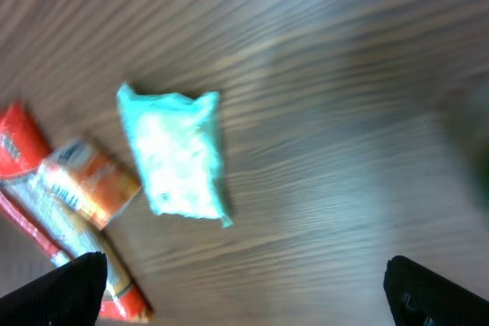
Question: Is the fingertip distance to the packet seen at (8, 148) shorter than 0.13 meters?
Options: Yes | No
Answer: No

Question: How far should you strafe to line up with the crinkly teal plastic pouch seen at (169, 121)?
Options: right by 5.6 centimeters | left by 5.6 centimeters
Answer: left by 5.6 centimeters

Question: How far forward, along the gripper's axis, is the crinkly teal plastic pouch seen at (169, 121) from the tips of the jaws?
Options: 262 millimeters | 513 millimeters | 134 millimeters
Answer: 134 millimeters

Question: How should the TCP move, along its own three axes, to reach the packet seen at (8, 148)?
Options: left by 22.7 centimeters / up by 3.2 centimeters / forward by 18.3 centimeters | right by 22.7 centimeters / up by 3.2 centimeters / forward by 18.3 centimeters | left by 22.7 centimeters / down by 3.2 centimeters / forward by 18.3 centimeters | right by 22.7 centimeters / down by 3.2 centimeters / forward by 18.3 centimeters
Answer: left by 22.7 centimeters / down by 3.2 centimeters / forward by 18.3 centimeters

